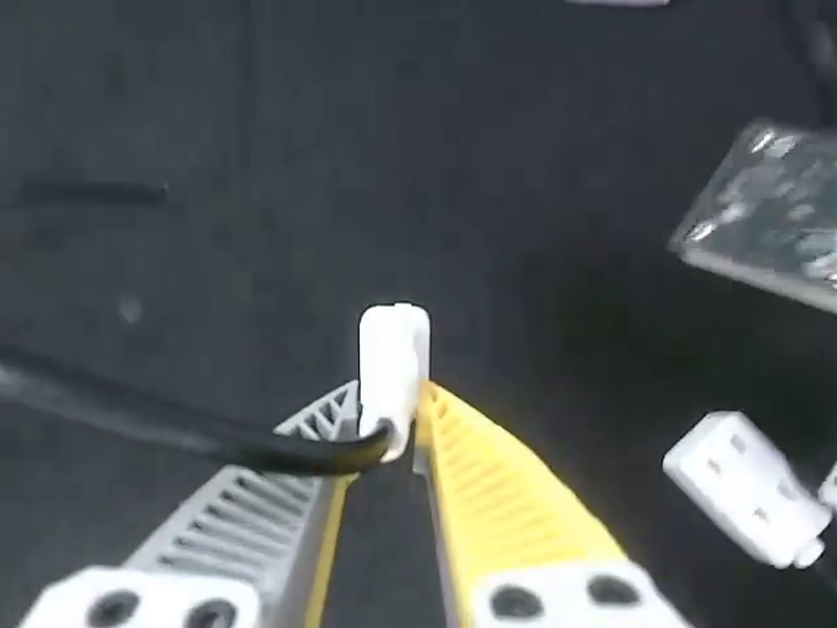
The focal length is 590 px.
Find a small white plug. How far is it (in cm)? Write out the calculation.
Pixel: (394, 334)
Edge pixels: (360, 382), (420, 382)
Size in the image = 420 - 360 = 60 px
Real size: about 1.2 cm
Depth = focal length * real size / size in the image = 590 * 1.2 / 60 = 11.8 cm
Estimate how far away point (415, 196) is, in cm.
26.6
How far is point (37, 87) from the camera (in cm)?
29.3
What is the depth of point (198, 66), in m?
0.289
